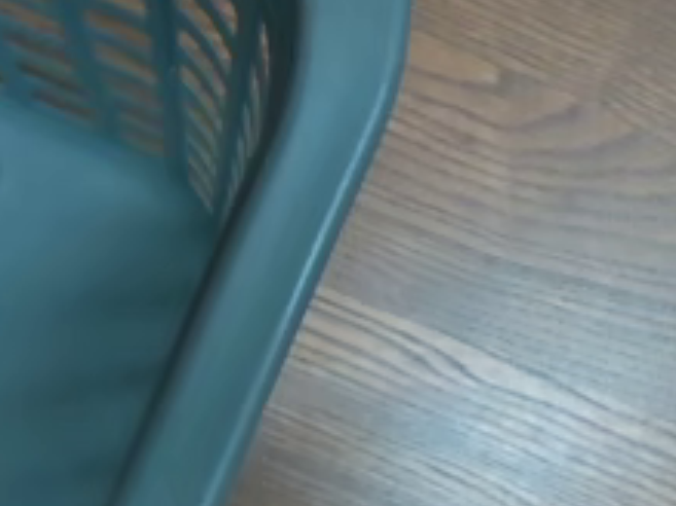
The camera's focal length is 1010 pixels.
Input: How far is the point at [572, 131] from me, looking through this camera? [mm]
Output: 456 mm
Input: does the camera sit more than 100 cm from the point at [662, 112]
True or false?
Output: False
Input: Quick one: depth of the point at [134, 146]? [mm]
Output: 418 mm
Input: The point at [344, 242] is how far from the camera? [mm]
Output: 443 mm
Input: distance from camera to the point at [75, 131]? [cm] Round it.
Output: 43 cm
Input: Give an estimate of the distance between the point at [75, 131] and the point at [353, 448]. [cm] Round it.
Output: 17 cm
